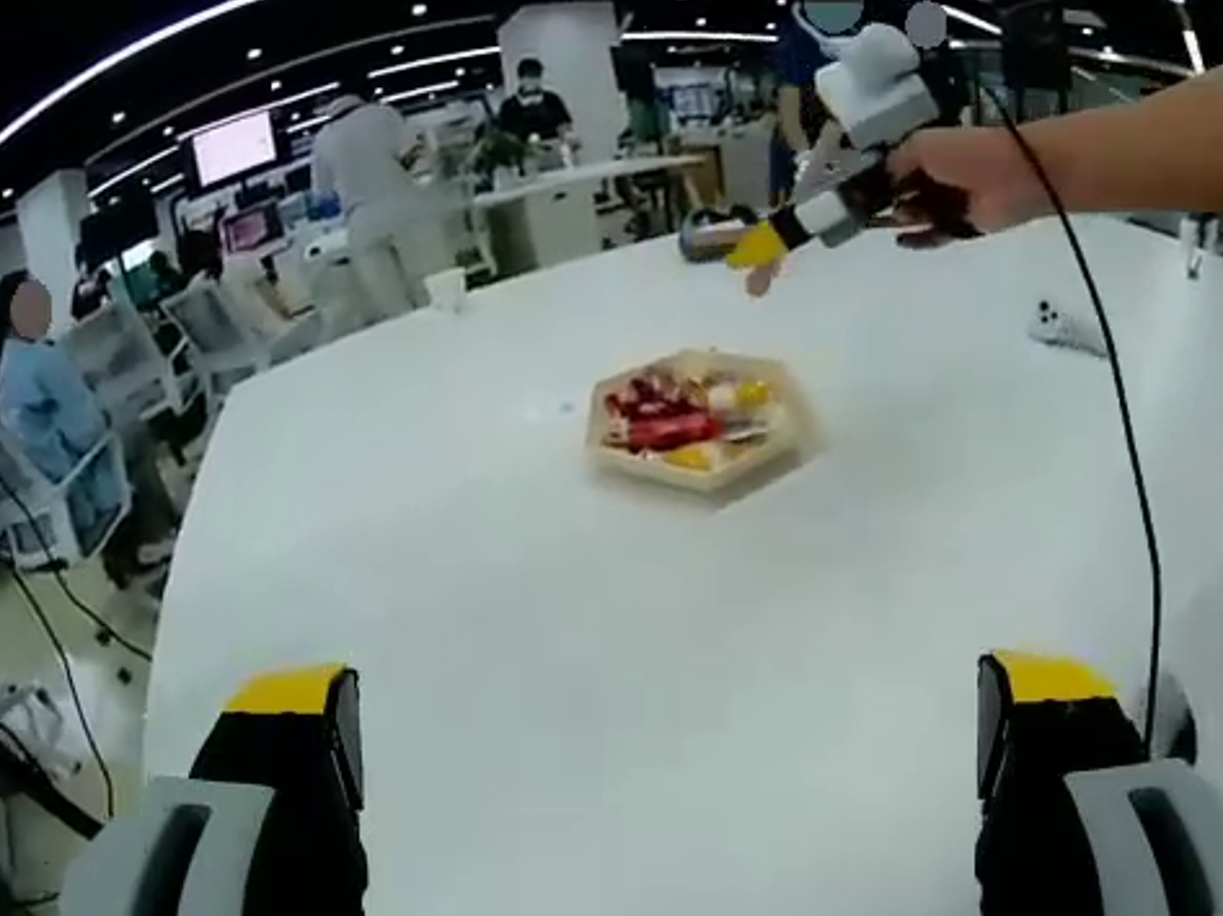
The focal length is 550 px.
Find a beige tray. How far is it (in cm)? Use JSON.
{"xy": [789, 438], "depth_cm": 44.4}
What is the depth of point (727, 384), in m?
0.510
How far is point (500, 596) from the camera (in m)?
0.357
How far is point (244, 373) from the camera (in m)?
1.722
